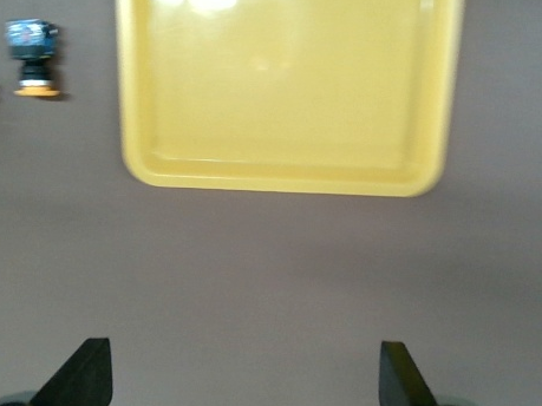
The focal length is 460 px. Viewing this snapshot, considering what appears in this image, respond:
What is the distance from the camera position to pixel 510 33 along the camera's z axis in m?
0.458

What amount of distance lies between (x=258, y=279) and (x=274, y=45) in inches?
10.47

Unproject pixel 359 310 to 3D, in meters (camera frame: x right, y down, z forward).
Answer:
(0.106, 0.129, 0.551)

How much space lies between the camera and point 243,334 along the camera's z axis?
1.858ft

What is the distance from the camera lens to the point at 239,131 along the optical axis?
50.0cm

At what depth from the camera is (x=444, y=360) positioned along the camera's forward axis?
0.564m

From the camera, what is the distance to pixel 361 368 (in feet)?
1.877

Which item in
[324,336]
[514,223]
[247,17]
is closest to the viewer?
[247,17]

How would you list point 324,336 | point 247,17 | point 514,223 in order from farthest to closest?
point 324,336, point 514,223, point 247,17

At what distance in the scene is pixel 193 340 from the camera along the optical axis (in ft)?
1.875

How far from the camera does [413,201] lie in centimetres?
51.1

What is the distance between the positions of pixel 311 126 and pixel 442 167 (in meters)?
0.152

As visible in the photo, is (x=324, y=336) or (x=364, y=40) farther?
(x=324, y=336)

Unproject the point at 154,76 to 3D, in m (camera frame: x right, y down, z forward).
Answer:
(-0.125, -0.136, 0.487)

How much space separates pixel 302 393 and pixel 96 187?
1.178 feet

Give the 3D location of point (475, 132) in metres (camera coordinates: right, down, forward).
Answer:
(0.222, -0.076, 0.487)

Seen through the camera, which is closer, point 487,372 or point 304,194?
point 304,194

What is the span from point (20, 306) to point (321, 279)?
371 millimetres

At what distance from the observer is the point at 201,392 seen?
0.592 m

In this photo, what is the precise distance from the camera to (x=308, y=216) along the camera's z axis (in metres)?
0.522

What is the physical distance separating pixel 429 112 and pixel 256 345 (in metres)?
0.340

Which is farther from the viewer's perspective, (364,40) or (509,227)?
(509,227)

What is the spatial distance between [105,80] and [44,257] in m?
0.226
